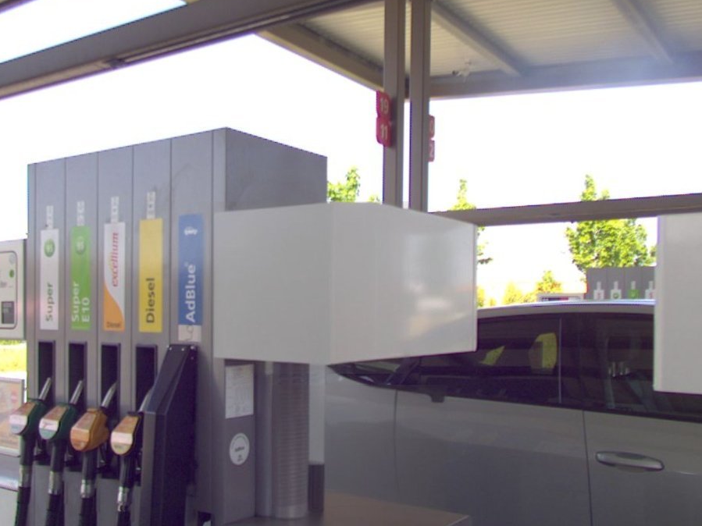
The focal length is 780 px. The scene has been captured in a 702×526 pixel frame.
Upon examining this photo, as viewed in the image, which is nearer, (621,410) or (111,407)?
(621,410)

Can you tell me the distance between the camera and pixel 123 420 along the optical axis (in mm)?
11113

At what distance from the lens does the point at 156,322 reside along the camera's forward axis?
215 cm

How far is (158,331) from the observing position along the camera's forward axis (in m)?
2.27

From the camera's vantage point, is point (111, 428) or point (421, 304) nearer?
point (421, 304)

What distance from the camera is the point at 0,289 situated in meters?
2.68

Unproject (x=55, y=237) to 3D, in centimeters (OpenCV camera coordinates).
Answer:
(-100, -9, 255)

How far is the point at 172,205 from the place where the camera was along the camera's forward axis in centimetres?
225

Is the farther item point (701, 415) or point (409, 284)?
point (701, 415)

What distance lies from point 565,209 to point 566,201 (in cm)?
9

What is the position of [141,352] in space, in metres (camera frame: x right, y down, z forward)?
(-0.62, 0.26, 2.25)

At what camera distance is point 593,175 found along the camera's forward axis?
24629 millimetres

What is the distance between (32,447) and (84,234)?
7.26 meters

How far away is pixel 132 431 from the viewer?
33.0 ft

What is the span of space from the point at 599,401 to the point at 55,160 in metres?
2.13

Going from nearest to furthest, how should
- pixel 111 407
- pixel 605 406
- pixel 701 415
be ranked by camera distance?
1. pixel 701 415
2. pixel 605 406
3. pixel 111 407

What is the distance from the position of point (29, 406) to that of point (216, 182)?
12088mm

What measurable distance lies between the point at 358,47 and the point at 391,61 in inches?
9.5

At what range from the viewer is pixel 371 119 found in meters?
1.98

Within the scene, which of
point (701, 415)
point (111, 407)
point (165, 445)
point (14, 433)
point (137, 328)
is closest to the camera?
point (137, 328)

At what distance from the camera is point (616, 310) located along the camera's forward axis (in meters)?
3.25

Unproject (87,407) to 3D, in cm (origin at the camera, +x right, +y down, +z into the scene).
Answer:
(-449, 240, 1275)

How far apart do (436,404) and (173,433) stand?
291 inches
